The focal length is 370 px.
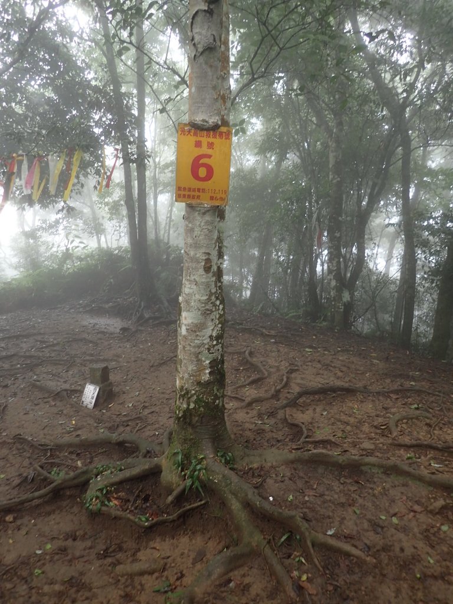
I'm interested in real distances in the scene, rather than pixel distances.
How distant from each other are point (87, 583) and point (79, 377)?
15.7 feet

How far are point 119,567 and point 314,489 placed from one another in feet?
5.15

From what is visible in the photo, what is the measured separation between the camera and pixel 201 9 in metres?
2.92

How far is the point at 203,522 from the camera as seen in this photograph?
2.83 m

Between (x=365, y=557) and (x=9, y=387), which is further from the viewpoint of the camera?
(x=9, y=387)

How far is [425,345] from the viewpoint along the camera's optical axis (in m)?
9.24

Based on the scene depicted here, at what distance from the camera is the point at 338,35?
517cm

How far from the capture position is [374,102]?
9000 mm

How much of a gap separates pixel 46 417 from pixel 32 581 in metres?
3.11

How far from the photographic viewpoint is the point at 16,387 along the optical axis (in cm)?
647

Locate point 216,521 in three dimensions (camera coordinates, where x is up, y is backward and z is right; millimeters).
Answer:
(-1676, -2809, -74)

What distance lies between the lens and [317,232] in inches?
391

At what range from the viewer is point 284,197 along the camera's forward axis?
1016 cm

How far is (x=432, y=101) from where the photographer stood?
928cm

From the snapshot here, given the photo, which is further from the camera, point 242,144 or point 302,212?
point 242,144

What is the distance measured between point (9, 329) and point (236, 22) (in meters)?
9.09

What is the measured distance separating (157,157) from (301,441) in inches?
840

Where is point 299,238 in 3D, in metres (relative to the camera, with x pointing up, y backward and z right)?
(1.84, -10.66, 2.11)

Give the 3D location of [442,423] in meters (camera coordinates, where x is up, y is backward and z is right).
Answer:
(-1.32, -3.98, 2.34)

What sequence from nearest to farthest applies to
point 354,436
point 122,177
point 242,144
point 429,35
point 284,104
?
1. point 354,436
2. point 429,35
3. point 284,104
4. point 242,144
5. point 122,177

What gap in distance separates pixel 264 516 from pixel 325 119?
918 cm

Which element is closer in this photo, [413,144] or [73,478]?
[73,478]

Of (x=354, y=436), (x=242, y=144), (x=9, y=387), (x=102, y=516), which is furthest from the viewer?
(x=242, y=144)
